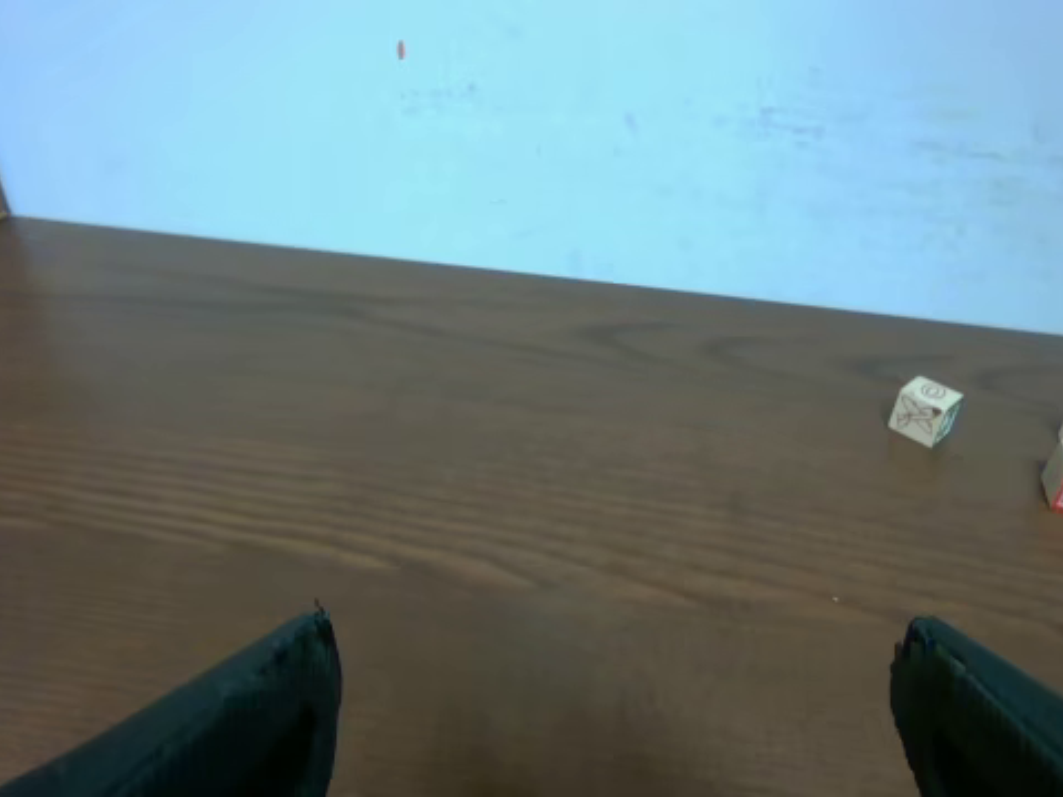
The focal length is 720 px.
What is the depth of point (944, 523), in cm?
38.3
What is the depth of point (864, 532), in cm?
36.9
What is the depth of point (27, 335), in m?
0.452
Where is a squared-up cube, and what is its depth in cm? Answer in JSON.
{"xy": [926, 408], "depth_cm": 43.6}
